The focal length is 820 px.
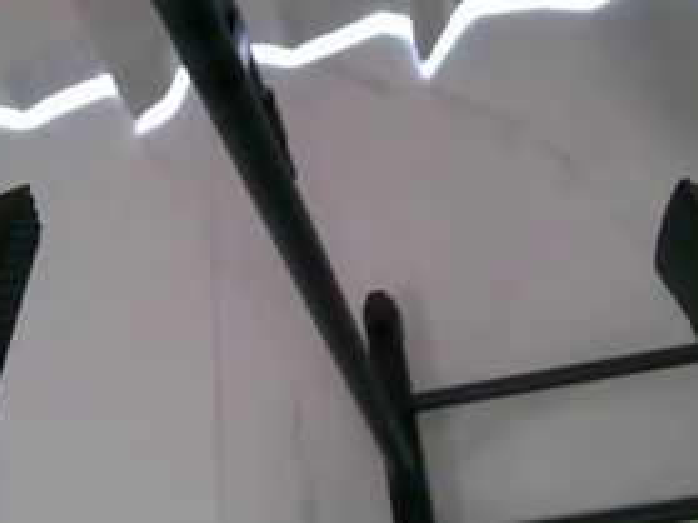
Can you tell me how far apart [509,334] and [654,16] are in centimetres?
49.9

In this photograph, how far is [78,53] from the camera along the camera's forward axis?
115.2cm

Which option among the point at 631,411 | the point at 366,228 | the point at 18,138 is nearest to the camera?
the point at 631,411

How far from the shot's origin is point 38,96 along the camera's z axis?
120.2cm

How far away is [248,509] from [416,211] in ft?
1.287

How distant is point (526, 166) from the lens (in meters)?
0.988

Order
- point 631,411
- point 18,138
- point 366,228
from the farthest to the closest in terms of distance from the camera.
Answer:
point 18,138 > point 366,228 > point 631,411

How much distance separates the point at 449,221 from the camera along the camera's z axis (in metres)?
0.964

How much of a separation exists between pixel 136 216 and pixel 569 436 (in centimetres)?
59.6

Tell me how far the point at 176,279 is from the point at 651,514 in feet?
1.883

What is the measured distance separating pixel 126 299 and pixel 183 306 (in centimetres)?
8.0

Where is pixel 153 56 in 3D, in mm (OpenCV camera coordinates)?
(-279, -292, 1129)

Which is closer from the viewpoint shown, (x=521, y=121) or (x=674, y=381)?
(x=674, y=381)

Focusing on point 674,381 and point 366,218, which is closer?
point 674,381

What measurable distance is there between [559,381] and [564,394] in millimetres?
13

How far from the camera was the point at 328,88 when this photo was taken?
1.117 metres

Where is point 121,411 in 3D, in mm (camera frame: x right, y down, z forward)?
(-257, 169, 903)

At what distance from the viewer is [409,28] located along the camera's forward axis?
3.709 ft

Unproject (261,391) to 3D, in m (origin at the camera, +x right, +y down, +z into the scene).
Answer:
(-0.097, 0.142, 0.888)

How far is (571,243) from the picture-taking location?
3.017ft

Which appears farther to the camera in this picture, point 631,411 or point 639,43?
point 639,43

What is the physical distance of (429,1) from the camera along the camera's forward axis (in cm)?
109.5

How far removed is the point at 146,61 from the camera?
3.719ft
